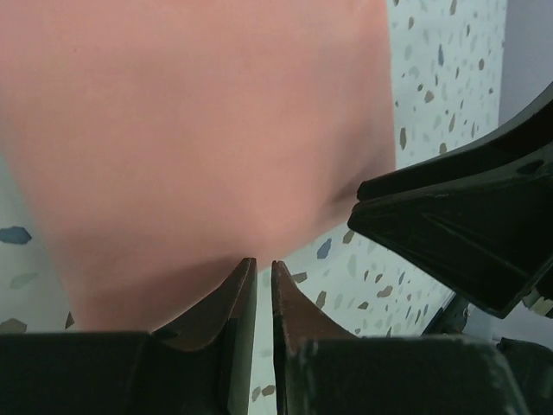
depth of point (250, 122)
about 170 millimeters

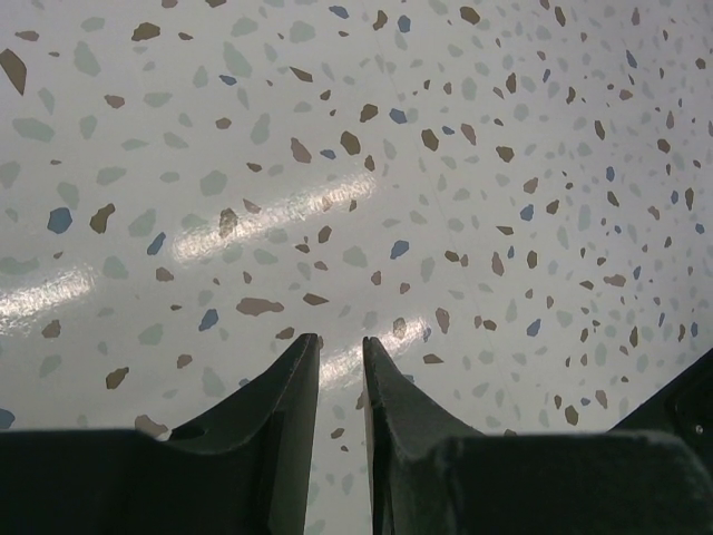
depth of point (438, 307)
about 346 millimeters

